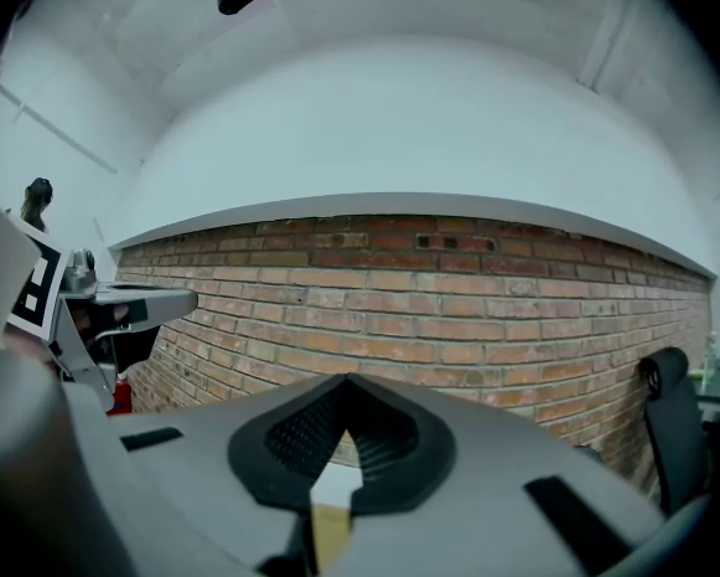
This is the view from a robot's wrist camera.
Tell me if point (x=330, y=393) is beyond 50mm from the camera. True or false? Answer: true
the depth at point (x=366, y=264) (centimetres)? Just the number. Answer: 49.9
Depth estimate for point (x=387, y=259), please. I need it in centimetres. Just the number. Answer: 49.3
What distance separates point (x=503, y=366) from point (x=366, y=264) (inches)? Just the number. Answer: 17.5
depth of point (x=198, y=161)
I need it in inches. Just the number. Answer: 22.4
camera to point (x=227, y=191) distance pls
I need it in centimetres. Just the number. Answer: 47.3
